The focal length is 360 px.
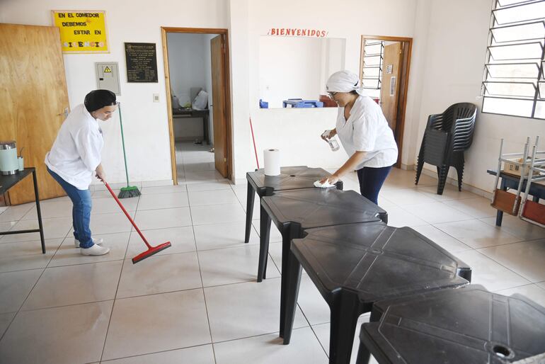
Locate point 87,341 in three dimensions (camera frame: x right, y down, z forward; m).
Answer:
(-1.06, 0.92, 2.06)

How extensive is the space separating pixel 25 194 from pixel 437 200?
5117 millimetres

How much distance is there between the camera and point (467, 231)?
11.8 feet

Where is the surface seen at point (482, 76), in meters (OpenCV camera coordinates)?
(2.68, -1.34, 4.58)

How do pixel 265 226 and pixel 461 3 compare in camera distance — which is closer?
pixel 265 226

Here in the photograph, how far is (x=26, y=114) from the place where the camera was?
4172 mm

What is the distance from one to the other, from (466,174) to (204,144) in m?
5.50

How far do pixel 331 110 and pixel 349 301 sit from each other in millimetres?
4695

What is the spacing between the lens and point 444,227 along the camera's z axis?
12.1ft

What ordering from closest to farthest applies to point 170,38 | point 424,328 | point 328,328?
point 424,328, point 328,328, point 170,38

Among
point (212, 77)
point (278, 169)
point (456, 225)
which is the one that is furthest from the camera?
point (212, 77)

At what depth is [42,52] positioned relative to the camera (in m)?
4.13

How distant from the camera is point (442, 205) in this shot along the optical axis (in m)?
4.36

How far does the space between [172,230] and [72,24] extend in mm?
2891

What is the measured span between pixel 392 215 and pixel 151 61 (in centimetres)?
357

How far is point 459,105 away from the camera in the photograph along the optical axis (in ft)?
15.9

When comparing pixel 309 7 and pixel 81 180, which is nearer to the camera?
pixel 81 180

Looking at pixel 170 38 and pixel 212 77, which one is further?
pixel 170 38

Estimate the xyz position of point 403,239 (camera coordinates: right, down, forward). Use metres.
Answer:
(0.59, 0.26, 1.61)

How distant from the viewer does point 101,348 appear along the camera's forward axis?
201 cm

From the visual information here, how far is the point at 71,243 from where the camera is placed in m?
3.29

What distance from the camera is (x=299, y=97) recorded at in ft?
25.1

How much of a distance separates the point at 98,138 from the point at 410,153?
4853mm
